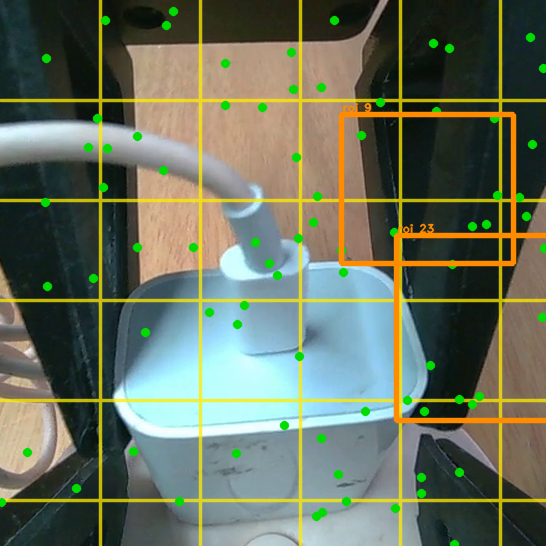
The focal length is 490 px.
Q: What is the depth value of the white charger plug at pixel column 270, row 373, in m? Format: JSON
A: {"result_m": 0.065}
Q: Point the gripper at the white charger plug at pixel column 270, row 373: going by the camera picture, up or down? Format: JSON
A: {"result": "up"}
